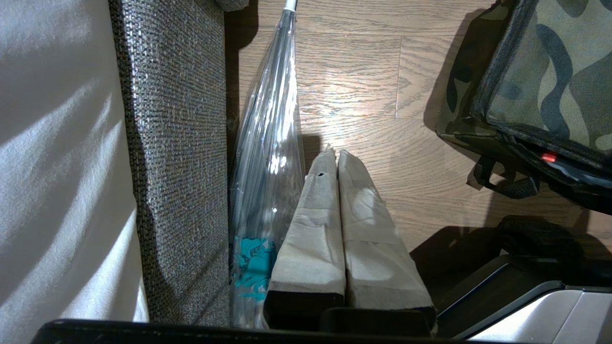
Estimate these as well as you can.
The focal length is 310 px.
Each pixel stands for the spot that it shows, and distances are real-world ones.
[request] How far is the spot at column 62, row 79 from the spot at column 316, row 18?
[reply] about 42.5 cm
[request] Work out which of the spot at column 155, row 252 and the spot at column 316, row 18 is closer to the camera.
[reply] the spot at column 155, row 252
[request] How far does the spot at column 62, row 79 lie from the point of view of this shot?
[reply] about 15.3 cm
[request] Between the spot at column 43, row 211 and the spot at column 421, row 71, which is nearer the lens?
[reply] the spot at column 43, row 211
